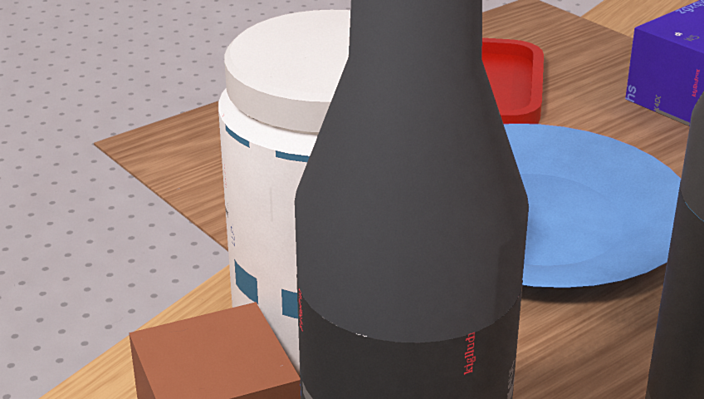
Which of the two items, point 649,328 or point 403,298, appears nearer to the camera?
point 403,298

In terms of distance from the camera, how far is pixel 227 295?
0.501 metres

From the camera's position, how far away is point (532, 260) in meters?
0.513

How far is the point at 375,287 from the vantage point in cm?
28.3

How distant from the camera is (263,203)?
398mm

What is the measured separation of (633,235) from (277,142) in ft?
0.678

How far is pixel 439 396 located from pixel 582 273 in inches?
8.09

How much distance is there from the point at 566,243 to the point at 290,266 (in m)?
0.166

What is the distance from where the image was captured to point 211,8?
8.233ft

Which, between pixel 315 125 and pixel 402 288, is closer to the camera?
pixel 402 288

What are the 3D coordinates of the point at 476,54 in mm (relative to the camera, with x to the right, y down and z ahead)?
(29, -34, 274)

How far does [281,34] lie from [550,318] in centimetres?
16.6

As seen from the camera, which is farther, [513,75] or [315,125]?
[513,75]

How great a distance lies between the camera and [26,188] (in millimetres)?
1879

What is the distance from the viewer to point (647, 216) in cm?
53.2

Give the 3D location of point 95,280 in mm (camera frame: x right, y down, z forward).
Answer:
(-362, 114, 1663)

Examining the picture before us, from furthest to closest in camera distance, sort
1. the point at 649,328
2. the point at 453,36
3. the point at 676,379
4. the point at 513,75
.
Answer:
the point at 513,75
the point at 649,328
the point at 676,379
the point at 453,36

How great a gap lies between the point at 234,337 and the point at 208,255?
1.323 meters

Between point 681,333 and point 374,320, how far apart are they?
116mm

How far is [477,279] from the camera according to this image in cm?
28.5

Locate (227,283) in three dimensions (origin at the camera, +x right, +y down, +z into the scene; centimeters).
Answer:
(-5.4, 3.6, 50.9)

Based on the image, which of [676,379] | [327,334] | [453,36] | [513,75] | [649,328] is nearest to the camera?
[453,36]

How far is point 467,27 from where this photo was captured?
267mm
